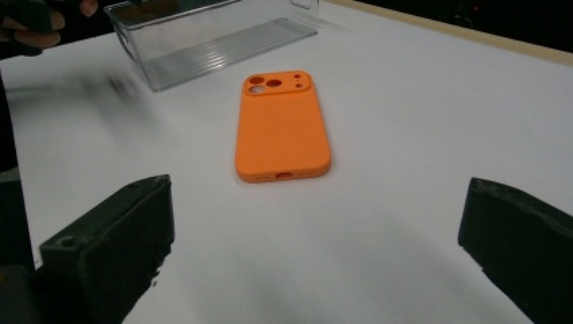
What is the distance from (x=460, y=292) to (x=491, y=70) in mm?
273

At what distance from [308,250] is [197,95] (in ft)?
0.751

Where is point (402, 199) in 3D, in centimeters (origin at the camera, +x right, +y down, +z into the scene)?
(8.0, 2.6, 20.4)

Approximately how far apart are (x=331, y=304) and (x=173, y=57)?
0.314m

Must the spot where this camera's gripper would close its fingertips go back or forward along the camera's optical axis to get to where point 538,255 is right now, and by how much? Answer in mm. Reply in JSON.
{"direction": "back", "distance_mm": 49}

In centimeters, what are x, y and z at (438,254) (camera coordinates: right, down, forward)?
(9.0, 5.5, 17.2)

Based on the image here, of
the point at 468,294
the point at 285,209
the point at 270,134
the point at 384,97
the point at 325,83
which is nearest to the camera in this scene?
the point at 468,294

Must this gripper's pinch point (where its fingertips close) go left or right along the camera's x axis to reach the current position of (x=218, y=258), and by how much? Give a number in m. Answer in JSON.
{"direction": "left", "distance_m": 0.051}

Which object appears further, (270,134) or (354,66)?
(354,66)

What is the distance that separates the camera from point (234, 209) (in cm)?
20.9

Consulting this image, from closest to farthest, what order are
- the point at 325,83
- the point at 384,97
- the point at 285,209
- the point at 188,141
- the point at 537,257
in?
the point at 537,257, the point at 285,209, the point at 188,141, the point at 384,97, the point at 325,83

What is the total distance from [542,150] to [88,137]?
401 mm

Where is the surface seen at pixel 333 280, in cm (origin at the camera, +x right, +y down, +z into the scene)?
(2.7, 6.7, 16.7)

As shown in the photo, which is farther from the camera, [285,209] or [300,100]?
[300,100]

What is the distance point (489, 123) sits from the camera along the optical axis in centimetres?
25.6

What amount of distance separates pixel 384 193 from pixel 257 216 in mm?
91

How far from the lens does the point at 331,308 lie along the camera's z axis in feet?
0.510

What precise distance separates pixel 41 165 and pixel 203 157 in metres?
0.151

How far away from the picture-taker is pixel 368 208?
0.200 metres

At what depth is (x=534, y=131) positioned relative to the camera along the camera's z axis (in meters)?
0.243

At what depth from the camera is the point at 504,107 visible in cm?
27.1

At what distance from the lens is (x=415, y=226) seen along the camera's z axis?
0.616 feet

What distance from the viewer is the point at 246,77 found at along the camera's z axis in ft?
1.154

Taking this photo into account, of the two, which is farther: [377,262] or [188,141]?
[188,141]

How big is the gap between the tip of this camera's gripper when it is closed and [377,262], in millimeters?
91

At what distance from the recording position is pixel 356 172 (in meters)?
0.226

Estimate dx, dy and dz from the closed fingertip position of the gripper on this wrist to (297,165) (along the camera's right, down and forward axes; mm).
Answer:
(0, -4, 104)
